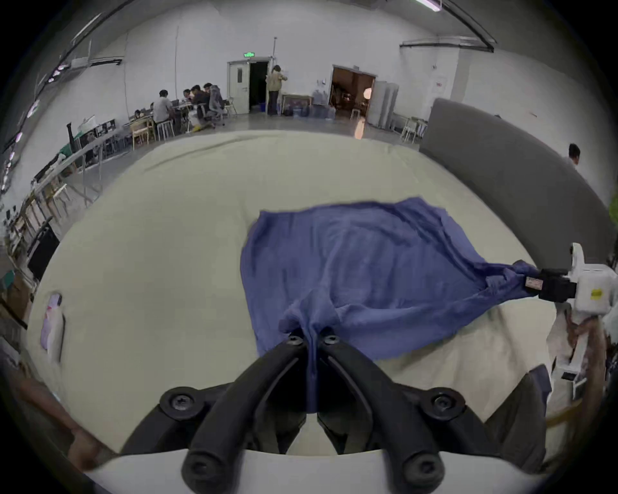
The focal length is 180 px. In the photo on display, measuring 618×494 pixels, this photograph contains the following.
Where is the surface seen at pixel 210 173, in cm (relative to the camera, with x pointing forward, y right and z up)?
(52.8, -33.1, 25.0)

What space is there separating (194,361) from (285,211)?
13.22 inches

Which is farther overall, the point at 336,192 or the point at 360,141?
the point at 360,141

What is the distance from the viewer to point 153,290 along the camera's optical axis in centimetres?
23.4

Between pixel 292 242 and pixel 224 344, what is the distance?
208mm

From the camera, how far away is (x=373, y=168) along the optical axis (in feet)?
2.23

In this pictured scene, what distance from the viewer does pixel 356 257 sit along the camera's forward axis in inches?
10.90

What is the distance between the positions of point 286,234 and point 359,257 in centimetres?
14.8

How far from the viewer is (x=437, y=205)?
1.777 ft

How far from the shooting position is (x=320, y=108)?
4.80m

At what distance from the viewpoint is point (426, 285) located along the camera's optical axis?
0.760ft

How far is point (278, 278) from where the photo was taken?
283 millimetres

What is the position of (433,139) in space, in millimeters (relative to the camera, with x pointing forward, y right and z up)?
(985, 906, 790)

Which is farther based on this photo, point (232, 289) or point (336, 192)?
point (336, 192)

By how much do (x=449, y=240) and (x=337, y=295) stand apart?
1.133 ft

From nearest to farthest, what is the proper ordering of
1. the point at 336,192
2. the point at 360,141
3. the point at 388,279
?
1. the point at 388,279
2. the point at 336,192
3. the point at 360,141

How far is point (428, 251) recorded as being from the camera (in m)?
0.30

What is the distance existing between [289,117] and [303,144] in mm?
5404

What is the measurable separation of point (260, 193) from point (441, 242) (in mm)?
477

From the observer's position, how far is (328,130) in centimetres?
372.9

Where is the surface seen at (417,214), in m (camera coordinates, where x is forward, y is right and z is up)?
(0.439, 0.295, 0.090)

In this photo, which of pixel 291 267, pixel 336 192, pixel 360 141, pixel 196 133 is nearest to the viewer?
pixel 291 267

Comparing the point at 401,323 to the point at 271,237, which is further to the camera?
the point at 271,237
